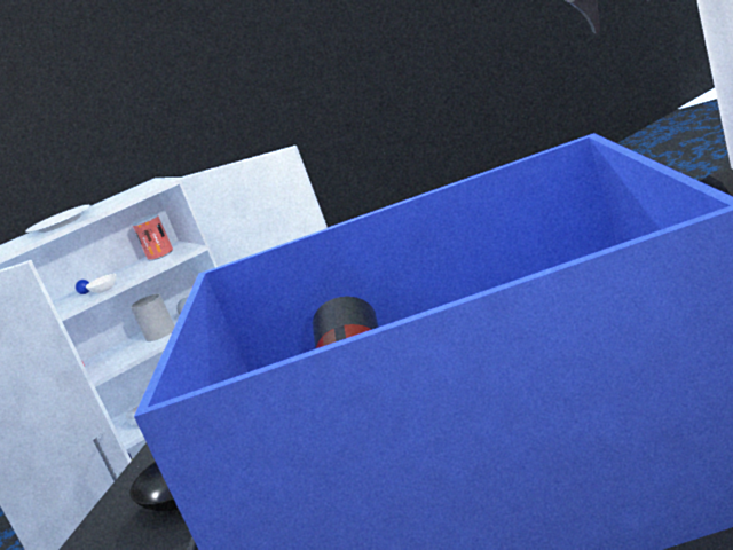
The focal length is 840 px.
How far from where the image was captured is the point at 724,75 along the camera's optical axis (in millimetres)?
591

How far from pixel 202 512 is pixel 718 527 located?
350 mm

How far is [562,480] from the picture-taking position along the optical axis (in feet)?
1.831

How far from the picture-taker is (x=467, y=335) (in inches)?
20.58

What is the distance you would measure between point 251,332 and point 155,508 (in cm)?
20.0

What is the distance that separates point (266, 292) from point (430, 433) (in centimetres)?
31.7

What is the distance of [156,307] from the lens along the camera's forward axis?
221.1cm

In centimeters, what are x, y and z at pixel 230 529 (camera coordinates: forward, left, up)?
(55.6, 9.0, -16.9)

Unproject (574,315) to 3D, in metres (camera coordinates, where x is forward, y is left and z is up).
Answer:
(0.523, -0.129, -0.025)

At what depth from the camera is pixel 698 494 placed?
56.7 centimetres

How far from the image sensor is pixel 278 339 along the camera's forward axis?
83.0 centimetres

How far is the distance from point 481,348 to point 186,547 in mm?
413

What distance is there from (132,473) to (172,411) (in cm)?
49.1

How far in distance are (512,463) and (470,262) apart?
0.975 feet

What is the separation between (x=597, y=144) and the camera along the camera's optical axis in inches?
30.11

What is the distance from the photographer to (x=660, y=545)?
578 mm

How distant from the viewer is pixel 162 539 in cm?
81.5

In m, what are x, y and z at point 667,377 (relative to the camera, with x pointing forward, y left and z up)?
(0.539, -0.193, -0.066)
